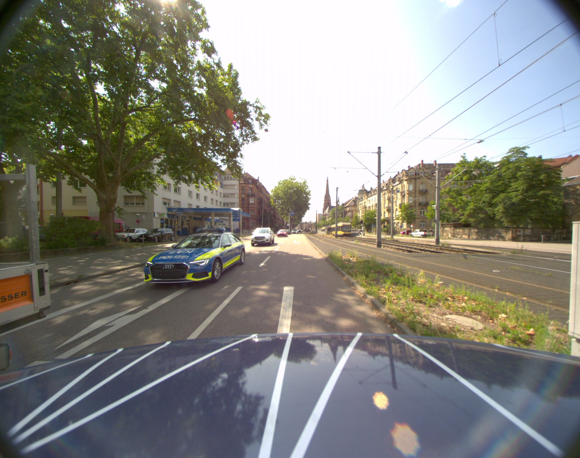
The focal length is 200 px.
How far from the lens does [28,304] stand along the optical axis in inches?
66.6

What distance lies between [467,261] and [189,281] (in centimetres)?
1120

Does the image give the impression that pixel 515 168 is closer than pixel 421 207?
Yes

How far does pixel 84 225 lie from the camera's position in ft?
39.1

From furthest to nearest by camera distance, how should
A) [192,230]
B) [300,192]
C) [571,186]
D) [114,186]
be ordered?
1. [300,192]
2. [192,230]
3. [571,186]
4. [114,186]

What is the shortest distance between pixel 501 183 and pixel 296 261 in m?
33.6

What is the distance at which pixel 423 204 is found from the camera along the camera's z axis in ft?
190

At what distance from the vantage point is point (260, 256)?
39.8 feet

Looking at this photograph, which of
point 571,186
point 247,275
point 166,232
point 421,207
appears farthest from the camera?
point 421,207

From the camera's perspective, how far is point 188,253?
20.4 feet

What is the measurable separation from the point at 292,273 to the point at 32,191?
53221 mm

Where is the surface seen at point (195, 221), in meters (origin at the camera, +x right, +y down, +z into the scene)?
(-21.55, -2.27, 45.78)

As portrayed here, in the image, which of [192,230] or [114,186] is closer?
[114,186]

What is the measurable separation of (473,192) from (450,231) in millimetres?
7504

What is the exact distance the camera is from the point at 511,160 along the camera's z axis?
27.1 meters

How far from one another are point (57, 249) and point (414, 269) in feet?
56.9

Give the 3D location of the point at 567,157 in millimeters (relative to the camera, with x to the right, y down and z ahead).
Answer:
(78511, -20935, 57843)

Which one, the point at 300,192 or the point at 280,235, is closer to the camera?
the point at 280,235

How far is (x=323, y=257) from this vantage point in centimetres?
1100

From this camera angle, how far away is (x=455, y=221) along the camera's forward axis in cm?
3714

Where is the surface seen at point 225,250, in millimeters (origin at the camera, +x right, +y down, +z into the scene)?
(-2200, 657, 6872)

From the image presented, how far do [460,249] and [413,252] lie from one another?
5025 mm

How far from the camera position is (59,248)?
35.7 ft
